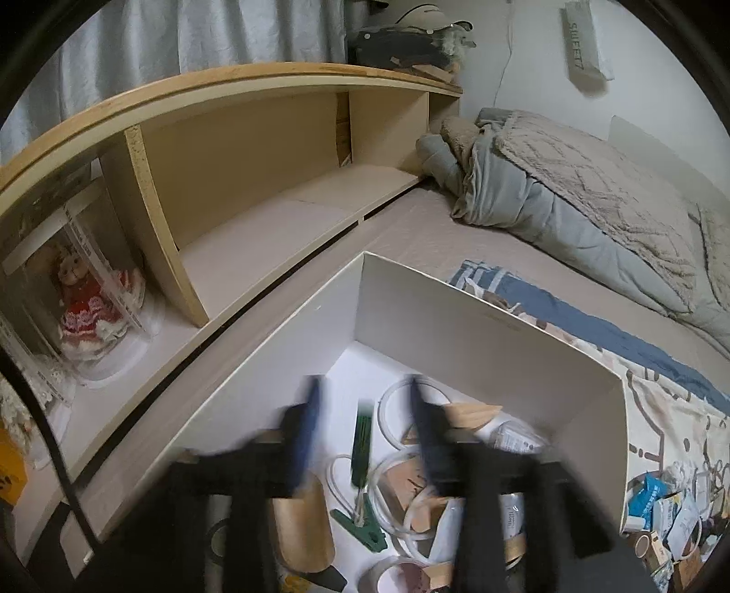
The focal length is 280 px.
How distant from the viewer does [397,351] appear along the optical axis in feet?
0.934

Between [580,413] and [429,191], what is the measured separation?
0.648m

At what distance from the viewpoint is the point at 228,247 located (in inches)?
17.51

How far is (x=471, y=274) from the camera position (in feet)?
1.409

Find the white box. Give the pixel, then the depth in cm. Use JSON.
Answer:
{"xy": [479, 329], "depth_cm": 21.7}

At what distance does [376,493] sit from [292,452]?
161 millimetres

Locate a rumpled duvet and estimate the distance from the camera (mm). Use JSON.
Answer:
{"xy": [570, 183], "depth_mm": 439}

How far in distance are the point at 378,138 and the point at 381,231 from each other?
40.0 centimetres

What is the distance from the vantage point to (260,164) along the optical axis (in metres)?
0.541

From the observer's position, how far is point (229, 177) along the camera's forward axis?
19.24 inches

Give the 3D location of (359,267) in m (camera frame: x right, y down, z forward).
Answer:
(-0.002, -0.038, 0.234)

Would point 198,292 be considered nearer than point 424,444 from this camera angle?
No

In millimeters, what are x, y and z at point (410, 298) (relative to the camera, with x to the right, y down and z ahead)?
(41, -13, 236)

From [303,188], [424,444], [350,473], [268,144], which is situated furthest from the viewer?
[303,188]

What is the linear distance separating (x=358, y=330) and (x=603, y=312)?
476 mm

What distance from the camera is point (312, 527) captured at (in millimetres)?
155

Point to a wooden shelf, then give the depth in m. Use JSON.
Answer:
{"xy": [256, 183], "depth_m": 0.555}

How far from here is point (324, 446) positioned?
0.735ft

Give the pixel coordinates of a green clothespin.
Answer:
[362, 449]

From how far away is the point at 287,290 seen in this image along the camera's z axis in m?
0.400

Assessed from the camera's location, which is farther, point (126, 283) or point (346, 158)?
point (346, 158)
